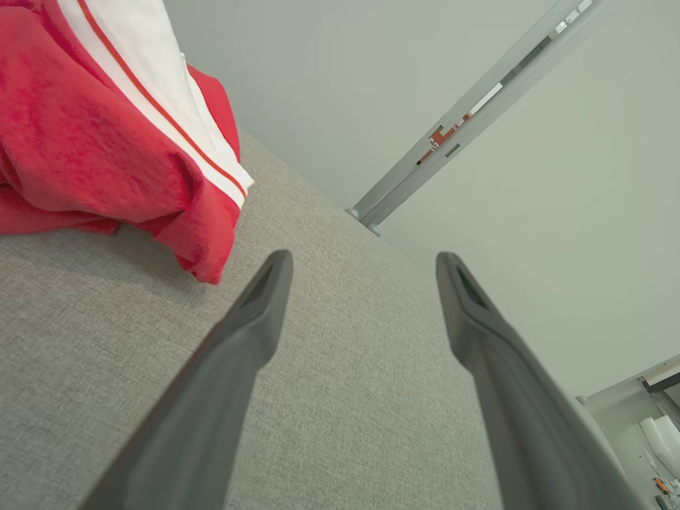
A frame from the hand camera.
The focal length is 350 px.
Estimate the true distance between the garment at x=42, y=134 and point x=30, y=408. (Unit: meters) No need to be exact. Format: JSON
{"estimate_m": 0.12}
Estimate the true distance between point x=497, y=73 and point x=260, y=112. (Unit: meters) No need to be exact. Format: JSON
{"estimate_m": 0.45}
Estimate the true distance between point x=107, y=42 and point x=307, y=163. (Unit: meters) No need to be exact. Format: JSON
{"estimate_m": 0.56}
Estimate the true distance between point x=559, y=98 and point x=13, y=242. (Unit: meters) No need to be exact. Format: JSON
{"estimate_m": 0.78}
